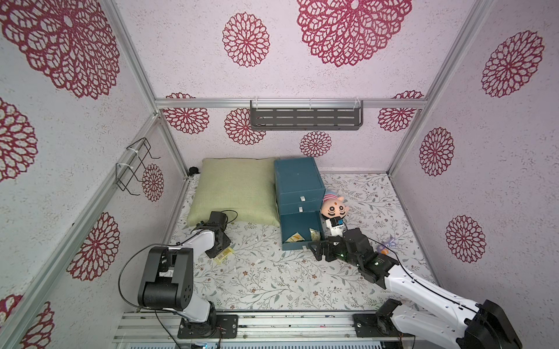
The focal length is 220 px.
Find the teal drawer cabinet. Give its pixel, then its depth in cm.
(300, 184), 89.4 cm
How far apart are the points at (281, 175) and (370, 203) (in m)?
0.512
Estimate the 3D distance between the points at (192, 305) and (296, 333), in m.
0.389
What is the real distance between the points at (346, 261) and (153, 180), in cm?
87.9
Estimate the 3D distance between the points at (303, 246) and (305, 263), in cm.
6.8
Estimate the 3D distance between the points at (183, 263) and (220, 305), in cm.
42.7
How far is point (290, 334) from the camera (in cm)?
74.7
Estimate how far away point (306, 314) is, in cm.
78.4
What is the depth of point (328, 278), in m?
0.866
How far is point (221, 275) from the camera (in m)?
0.873
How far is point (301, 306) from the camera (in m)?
0.803
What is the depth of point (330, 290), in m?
0.836
